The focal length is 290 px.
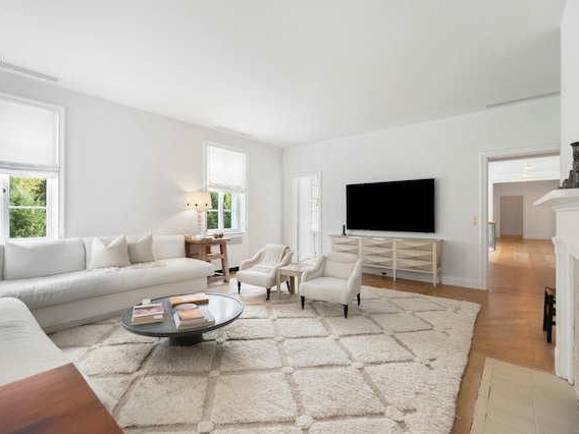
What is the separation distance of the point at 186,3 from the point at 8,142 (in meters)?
2.79

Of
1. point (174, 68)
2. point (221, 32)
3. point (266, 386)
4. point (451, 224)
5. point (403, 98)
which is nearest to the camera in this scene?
point (266, 386)

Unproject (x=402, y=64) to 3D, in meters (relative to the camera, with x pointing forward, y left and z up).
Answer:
(3.09, -1.19, 1.62)

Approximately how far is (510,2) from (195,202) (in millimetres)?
4358

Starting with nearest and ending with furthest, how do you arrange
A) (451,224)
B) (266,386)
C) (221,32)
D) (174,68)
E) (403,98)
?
(266,386)
(221,32)
(174,68)
(403,98)
(451,224)

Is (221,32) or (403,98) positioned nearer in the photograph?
(221,32)

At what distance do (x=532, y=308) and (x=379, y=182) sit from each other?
2.90 meters

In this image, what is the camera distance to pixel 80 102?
3.77 meters

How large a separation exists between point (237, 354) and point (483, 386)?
6.03 feet

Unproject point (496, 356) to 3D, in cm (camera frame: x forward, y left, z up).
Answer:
(250, -176, -119)

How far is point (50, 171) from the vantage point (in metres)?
3.54

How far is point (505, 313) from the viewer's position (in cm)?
351

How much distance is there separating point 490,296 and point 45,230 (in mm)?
6077

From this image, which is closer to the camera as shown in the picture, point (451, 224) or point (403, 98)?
point (403, 98)

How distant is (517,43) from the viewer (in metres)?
2.74

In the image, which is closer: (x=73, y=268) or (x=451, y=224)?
(x=73, y=268)

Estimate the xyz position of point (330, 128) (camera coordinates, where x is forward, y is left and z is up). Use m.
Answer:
(5.47, -0.77, 1.67)

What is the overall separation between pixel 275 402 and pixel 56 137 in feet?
13.3

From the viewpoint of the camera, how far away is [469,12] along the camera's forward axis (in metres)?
2.31

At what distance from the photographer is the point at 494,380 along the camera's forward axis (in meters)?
2.14

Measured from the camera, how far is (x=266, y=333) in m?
2.80

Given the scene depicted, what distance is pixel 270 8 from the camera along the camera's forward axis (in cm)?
224

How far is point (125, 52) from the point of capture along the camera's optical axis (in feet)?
9.21
